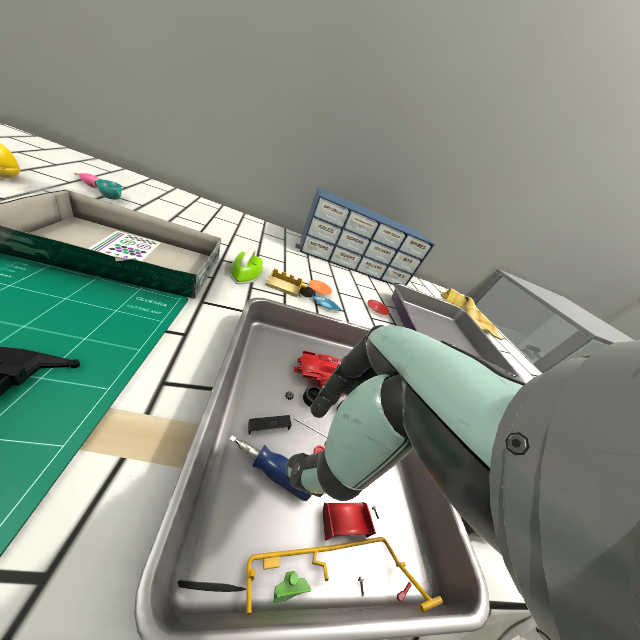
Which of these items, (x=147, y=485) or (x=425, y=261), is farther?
(x=425, y=261)

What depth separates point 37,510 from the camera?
14.8 centimetres

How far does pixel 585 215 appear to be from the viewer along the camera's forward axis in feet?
2.612

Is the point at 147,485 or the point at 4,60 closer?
the point at 147,485

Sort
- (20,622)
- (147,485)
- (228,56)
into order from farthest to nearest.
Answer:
(228,56), (147,485), (20,622)

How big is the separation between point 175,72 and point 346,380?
2.685ft

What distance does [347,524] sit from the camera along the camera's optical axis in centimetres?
19.4

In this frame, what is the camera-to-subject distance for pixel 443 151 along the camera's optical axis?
2.192ft

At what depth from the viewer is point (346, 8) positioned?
1.654 ft

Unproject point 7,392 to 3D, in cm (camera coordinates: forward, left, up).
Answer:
(18.5, 24.8, -5.7)

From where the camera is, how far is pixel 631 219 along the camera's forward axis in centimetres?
81.1

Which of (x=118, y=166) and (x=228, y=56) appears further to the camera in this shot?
(x=118, y=166)

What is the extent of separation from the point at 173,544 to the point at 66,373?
0.585 feet

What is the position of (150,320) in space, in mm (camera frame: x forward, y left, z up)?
(286, 208, -1)

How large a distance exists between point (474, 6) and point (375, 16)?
0.217 m

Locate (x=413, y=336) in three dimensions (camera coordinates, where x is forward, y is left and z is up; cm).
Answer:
(10.2, -4.1, -0.7)

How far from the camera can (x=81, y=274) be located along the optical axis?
301 mm

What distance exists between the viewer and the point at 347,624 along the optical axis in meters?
0.133

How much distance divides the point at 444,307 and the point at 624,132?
0.713 metres

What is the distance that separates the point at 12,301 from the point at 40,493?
0.209 m

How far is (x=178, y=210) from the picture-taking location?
0.555m

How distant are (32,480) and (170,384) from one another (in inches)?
3.95

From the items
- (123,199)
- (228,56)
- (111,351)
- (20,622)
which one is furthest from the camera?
(228,56)
